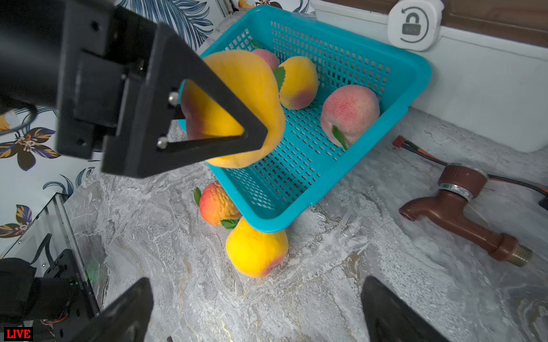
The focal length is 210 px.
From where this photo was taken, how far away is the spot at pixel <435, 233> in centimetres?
27.0cm
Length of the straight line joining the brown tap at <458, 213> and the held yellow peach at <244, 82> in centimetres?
26.9cm
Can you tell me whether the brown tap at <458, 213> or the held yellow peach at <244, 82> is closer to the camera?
the held yellow peach
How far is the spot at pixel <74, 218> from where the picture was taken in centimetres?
49.3cm
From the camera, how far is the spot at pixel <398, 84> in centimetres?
27.8cm
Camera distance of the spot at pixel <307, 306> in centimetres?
27.6cm
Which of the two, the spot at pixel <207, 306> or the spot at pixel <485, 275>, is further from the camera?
the spot at pixel <207, 306>
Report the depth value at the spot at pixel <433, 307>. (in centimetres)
24.4cm
